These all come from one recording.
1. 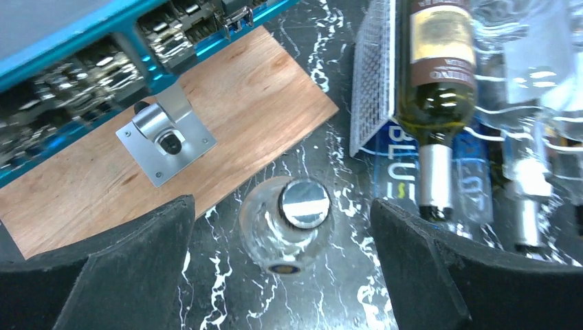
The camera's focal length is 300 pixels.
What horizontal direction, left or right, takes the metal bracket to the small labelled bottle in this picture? right
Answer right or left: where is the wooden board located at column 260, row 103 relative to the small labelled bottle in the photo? left
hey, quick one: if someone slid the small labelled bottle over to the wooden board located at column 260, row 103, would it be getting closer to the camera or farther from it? farther
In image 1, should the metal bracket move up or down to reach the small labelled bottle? up
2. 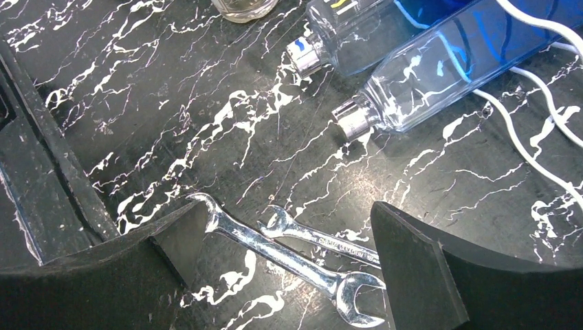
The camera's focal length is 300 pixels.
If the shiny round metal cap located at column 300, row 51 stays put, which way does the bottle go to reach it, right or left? left
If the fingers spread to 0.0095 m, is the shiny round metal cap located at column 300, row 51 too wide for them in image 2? yes
